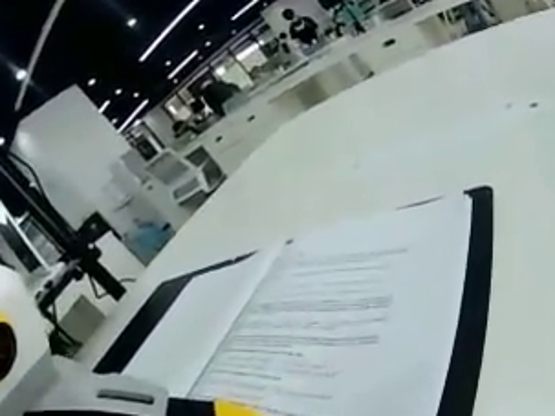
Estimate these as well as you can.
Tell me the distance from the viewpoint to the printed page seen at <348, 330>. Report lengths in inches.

I'd say 8.7 inches.

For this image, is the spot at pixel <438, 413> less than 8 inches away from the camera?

Yes.

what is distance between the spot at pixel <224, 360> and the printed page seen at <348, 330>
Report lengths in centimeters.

The distance is about 10.4 centimeters.

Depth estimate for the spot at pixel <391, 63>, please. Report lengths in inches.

It's about 84.8 inches away.

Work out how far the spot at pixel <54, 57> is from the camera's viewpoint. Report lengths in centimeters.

395.4 centimeters or so.

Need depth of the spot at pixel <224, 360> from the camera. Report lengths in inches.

Close to 10.6 inches.

